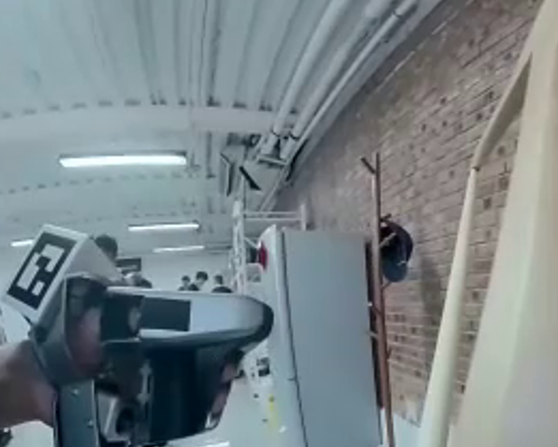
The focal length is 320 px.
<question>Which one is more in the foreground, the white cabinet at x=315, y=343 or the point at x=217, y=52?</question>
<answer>In the depth comparison of the white cabinet at x=315, y=343 and the point at x=217, y=52, the closer one is the white cabinet at x=315, y=343.</answer>
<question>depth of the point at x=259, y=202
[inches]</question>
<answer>The point at x=259, y=202 sits 187.1 inches from the camera.</answer>
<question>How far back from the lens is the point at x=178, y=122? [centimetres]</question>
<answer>The camera sees the point at x=178, y=122 at a depth of 330.5 centimetres.</answer>
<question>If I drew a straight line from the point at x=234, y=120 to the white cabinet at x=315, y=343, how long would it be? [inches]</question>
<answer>In the real scene, the point at x=234, y=120 and the white cabinet at x=315, y=343 are separated by 94.0 inches, point to point.</answer>
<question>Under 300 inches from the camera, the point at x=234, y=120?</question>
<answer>yes</answer>
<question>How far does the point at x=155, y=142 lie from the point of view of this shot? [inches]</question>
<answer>Measured from the camera, the point at x=155, y=142 is 156.1 inches away.</answer>
